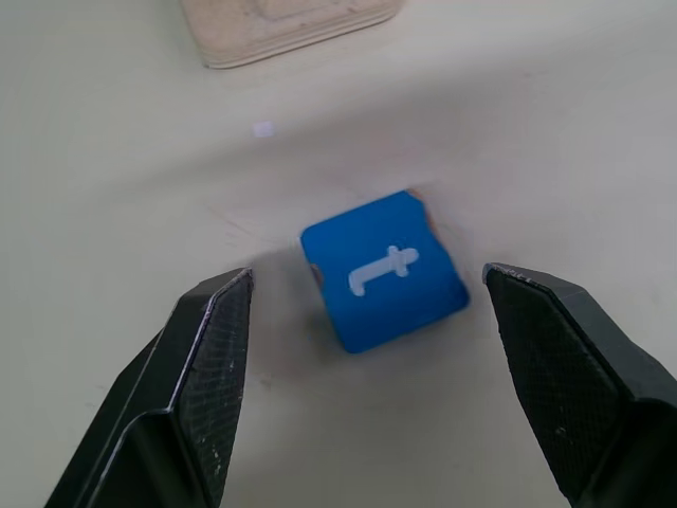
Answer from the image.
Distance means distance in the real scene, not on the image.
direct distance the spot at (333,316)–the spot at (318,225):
2 cm.
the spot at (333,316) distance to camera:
9 cm.
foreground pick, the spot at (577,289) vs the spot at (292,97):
The spot at (577,289).
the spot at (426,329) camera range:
10 cm.
